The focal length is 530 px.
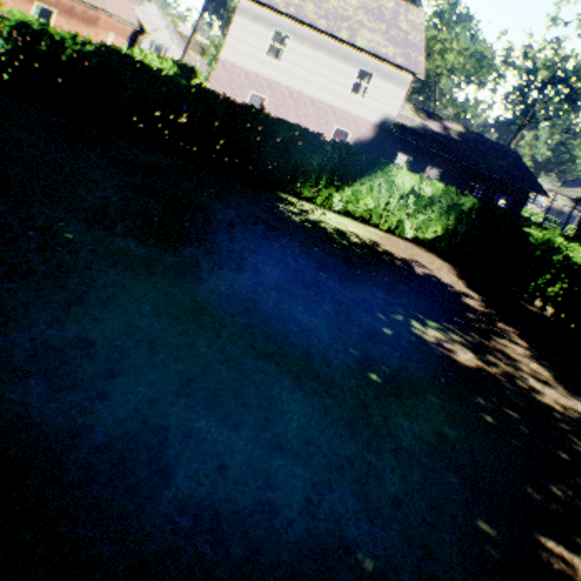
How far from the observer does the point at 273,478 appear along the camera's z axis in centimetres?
469

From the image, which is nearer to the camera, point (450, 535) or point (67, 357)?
point (450, 535)

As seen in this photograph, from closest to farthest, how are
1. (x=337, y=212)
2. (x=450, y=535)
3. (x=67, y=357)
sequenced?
(x=450, y=535), (x=67, y=357), (x=337, y=212)

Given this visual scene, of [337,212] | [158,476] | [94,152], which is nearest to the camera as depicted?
[158,476]

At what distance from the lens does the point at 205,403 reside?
530 centimetres

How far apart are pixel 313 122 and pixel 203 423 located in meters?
26.1

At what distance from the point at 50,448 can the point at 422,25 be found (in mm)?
33286

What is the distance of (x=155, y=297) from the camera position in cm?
697

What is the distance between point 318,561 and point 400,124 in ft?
94.0

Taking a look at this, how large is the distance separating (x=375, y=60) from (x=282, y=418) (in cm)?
2673

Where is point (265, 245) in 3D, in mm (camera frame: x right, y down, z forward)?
(-467, -975, 10958)

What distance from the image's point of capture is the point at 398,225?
1756 centimetres

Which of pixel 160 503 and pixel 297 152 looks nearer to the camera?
pixel 160 503

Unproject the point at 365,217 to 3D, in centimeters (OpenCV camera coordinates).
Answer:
(257, -253, 1760)

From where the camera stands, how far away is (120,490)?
4040 mm

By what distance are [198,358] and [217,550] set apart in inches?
94.4

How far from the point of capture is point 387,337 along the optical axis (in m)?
8.68

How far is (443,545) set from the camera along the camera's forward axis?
467 centimetres

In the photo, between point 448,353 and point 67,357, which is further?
point 448,353

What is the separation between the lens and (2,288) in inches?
231

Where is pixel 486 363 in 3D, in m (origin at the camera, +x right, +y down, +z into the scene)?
(3.47, 1.24, 9.29)

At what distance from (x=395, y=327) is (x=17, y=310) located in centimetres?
583

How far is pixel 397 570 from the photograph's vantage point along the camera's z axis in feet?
13.9
